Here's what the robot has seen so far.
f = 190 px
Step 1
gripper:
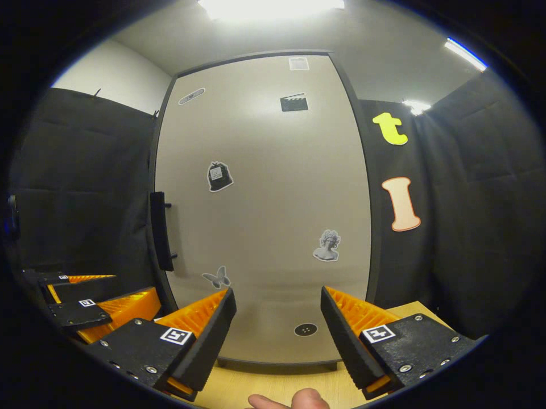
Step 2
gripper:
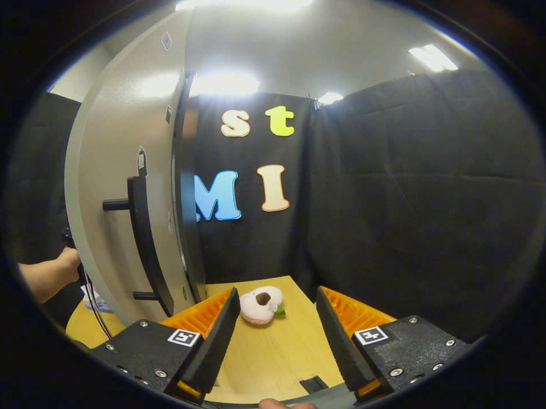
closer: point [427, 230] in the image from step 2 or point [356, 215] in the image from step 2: Point [427, 230] in the image from step 2.
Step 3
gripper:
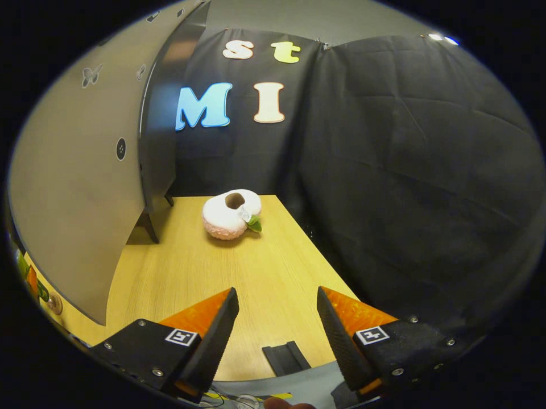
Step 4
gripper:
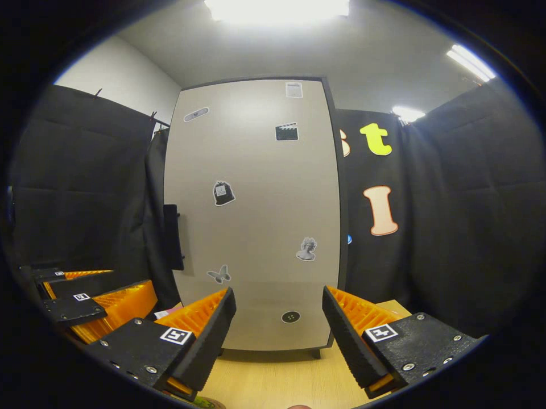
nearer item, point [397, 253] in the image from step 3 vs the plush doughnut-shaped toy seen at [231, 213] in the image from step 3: The plush doughnut-shaped toy seen at [231, 213] in the image from step 3.
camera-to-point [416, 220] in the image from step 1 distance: 28.0 inches.
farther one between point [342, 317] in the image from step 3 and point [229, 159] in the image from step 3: Point [229, 159] in the image from step 3.
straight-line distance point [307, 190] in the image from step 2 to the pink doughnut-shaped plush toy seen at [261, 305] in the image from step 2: 33.1 inches.
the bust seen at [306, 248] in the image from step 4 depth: 13.0 inches.
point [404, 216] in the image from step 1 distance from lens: 31.0 inches.
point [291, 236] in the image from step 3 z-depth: 20.7 inches.
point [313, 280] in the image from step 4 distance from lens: 12.9 inches.
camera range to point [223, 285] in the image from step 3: 13.4 inches.
